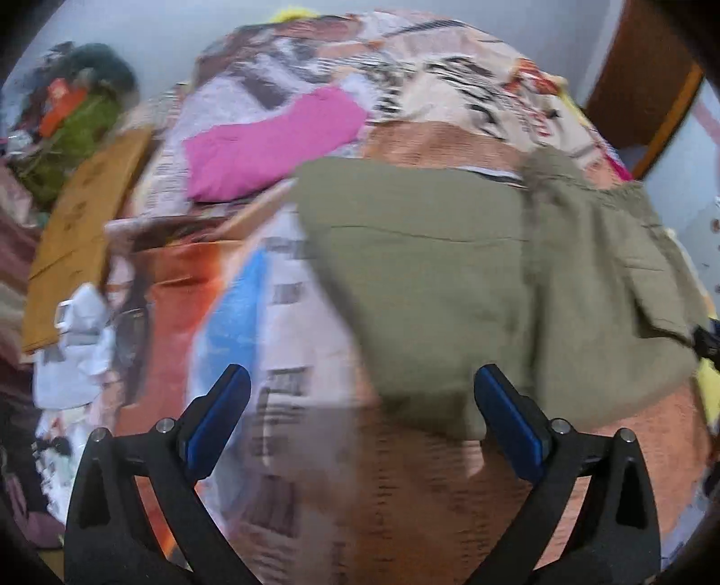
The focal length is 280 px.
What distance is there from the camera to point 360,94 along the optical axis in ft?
1.094

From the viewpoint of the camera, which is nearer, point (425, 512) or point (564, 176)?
point (425, 512)

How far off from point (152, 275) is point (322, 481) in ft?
0.818

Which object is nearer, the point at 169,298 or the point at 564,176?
the point at 564,176

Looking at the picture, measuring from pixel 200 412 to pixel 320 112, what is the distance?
37.3 cm

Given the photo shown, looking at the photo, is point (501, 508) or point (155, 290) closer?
point (501, 508)

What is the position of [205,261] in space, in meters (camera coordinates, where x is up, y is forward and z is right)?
(0.028, 0.240, -0.153)

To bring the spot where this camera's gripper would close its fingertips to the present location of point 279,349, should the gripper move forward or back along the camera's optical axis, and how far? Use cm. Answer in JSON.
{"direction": "forward", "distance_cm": 3.1}

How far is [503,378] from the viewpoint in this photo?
0.088 meters

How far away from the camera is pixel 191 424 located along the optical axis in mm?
64

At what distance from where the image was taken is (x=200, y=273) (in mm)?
237

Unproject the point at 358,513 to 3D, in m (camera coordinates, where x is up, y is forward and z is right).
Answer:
(-0.091, 0.086, -0.001)

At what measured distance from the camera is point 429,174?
0.164 meters

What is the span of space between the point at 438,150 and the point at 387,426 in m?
0.266

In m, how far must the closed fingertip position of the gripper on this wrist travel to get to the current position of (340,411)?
0.027

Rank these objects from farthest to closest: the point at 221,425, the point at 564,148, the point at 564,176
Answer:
the point at 564,148
the point at 564,176
the point at 221,425

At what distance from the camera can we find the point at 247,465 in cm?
11.6

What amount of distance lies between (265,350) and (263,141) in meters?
0.288

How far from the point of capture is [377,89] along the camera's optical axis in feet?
1.057

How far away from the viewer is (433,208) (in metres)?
0.151

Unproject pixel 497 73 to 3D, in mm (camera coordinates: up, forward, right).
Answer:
(415, 359, 261)

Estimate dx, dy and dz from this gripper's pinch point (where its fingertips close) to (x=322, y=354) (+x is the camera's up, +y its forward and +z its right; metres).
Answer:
(-0.002, 0.022, -0.022)

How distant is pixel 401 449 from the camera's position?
0.341 feet

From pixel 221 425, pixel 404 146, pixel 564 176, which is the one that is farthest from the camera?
pixel 404 146

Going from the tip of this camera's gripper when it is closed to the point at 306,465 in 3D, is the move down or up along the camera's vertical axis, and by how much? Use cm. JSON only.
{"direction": "down", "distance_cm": 4.6}

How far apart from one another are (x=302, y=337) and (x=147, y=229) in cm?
19.9

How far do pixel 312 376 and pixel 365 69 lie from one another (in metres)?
0.438
